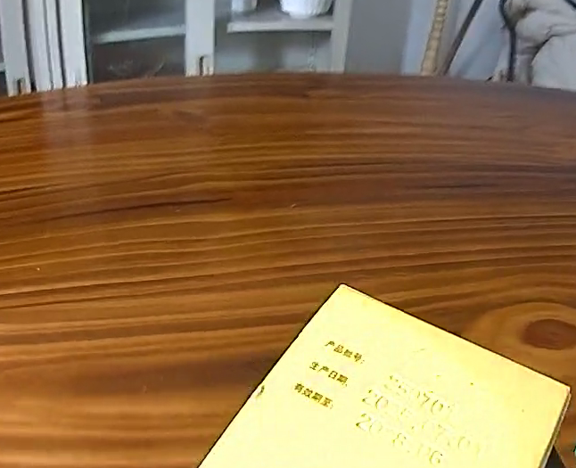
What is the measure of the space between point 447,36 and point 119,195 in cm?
177.3

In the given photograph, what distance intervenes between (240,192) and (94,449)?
0.23 metres

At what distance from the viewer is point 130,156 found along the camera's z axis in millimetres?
453

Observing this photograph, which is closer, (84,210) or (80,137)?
(84,210)

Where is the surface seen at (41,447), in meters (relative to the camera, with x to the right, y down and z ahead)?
(-0.117, 0.093, 0.222)

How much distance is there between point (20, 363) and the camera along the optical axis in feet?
0.86

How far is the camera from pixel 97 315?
0.29 m

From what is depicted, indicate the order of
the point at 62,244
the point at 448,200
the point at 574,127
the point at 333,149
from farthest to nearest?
the point at 574,127 > the point at 333,149 > the point at 448,200 > the point at 62,244

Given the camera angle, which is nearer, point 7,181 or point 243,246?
point 243,246

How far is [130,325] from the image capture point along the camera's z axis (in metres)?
0.29

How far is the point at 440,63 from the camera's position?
6.243 ft

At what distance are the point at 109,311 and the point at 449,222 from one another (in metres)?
0.24

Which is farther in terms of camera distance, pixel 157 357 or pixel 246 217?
pixel 246 217

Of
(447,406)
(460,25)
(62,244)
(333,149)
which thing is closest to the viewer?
(447,406)

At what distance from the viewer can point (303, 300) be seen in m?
0.31

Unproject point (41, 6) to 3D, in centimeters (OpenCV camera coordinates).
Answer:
(-66.6, -60.3, 126.2)

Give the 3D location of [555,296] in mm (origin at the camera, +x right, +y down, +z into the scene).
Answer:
(168, 38, 316)

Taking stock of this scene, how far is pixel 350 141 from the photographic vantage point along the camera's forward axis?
0.48 meters

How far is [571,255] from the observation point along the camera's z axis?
1.160 ft

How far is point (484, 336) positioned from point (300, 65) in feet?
4.86

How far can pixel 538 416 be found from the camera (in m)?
0.07

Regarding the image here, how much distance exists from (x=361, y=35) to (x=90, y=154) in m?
1.60

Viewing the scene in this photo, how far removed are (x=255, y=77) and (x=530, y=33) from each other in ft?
4.61
